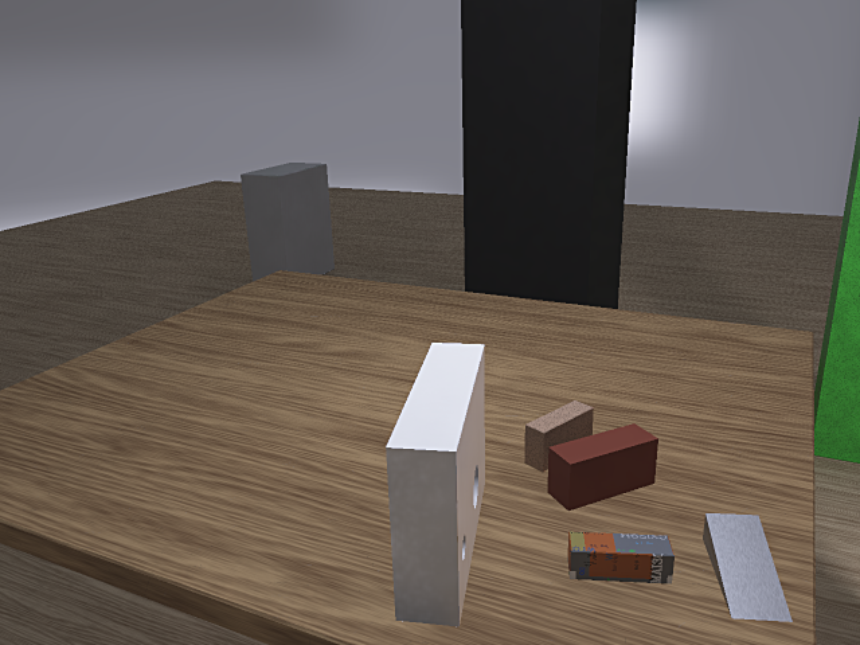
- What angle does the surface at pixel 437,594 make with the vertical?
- about 0 degrees
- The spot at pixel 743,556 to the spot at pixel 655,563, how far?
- about 0.075 m
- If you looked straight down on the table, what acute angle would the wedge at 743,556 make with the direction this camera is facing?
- about 7 degrees
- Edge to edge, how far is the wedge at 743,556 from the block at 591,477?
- about 0.087 m
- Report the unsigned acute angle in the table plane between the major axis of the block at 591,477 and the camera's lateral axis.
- about 25 degrees
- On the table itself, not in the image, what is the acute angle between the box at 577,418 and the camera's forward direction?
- about 49 degrees
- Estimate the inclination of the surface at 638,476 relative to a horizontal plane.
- about 90 degrees
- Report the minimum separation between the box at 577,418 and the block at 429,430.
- about 0.056 m
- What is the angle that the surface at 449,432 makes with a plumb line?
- about 90 degrees
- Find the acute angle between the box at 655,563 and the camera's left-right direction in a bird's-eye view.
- about 6 degrees
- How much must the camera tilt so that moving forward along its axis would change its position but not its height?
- about 20 degrees
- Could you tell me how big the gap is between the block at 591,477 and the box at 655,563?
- about 0.069 m
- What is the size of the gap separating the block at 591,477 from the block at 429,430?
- about 0.061 m
